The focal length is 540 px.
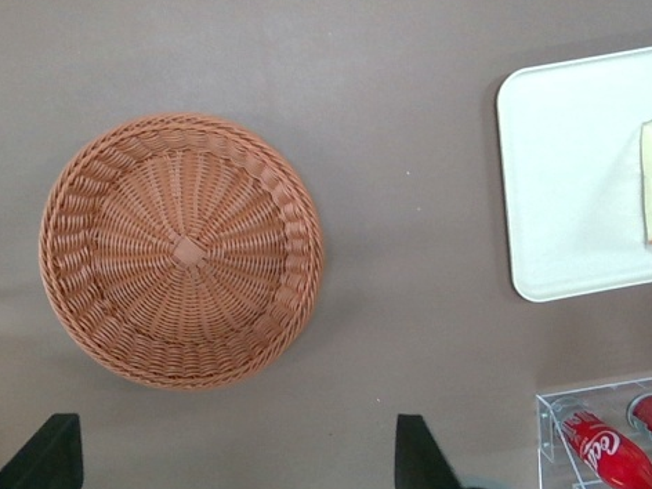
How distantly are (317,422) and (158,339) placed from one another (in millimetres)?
219

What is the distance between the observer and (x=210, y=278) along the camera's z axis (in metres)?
0.592

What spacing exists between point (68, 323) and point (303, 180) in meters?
0.295

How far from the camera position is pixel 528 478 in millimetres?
702

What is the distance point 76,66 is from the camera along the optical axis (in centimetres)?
55.0

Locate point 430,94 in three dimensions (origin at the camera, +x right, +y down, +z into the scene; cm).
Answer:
(11.3, -16.4, 59.8)

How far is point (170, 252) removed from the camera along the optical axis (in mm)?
583

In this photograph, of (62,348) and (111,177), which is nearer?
(111,177)

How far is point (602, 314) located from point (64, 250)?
62.6 cm

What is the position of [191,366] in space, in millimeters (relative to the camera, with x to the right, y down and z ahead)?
(-150, 136, 582)

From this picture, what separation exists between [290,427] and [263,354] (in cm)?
13.7

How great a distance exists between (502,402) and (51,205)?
22.42 inches

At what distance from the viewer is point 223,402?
63.7 centimetres

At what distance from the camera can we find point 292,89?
57.9 cm

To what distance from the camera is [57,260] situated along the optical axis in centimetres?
53.7

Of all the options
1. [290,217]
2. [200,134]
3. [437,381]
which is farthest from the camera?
[437,381]

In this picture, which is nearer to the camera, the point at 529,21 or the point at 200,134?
the point at 200,134

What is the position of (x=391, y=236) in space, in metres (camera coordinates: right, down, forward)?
(0.074, -0.008, 0.622)

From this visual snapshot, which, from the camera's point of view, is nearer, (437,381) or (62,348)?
(62,348)

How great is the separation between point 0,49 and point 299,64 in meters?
0.315

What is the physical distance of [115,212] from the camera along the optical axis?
1.871 feet

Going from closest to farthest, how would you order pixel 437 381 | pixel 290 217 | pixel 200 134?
pixel 200 134, pixel 290 217, pixel 437 381

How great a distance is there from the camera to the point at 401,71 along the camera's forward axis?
58.9cm
